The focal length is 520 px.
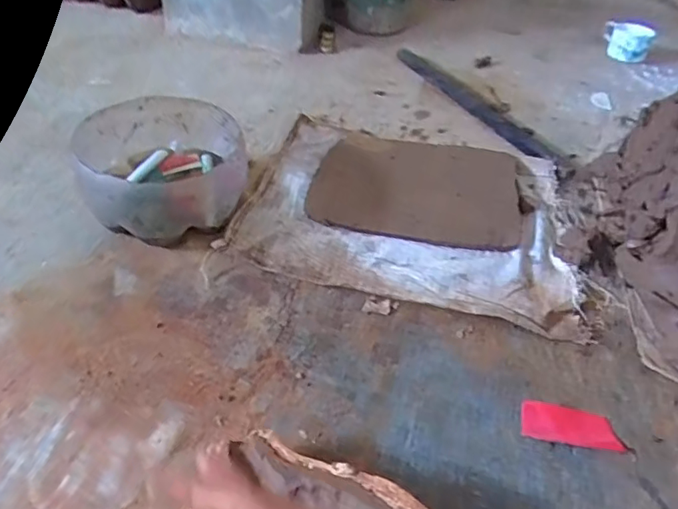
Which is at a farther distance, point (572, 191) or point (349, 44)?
point (349, 44)

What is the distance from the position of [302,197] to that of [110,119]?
12.54 inches

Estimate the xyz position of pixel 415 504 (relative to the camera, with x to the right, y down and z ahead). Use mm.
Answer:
(69, 228, 475)

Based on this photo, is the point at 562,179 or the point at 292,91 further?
the point at 292,91

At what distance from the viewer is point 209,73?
3.794 ft

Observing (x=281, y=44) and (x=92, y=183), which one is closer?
(x=92, y=183)

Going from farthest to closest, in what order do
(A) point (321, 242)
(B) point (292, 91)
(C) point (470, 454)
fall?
(B) point (292, 91), (A) point (321, 242), (C) point (470, 454)

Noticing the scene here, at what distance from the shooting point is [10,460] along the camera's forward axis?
1.757 feet

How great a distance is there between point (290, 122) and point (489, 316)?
0.56m

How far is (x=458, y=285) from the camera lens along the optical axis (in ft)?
2.42

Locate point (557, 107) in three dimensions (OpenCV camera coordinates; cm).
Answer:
(48.9, -32.8, 116.6)

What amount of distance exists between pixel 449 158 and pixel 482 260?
8.10 inches

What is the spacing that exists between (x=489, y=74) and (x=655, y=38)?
0.49m

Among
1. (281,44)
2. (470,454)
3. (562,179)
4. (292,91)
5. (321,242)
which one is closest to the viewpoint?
(470,454)

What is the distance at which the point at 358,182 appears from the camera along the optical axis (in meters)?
0.92

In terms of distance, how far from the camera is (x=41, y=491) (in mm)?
513

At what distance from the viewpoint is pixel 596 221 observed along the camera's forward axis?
891 mm

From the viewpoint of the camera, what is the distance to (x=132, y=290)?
70.7 cm

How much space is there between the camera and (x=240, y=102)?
1.07 meters

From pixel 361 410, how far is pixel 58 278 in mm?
443

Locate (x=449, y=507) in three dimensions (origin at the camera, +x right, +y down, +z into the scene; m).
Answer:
(0.113, 0.258, 0.532)

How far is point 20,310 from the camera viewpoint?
660mm

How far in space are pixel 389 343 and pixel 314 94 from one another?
2.135 feet
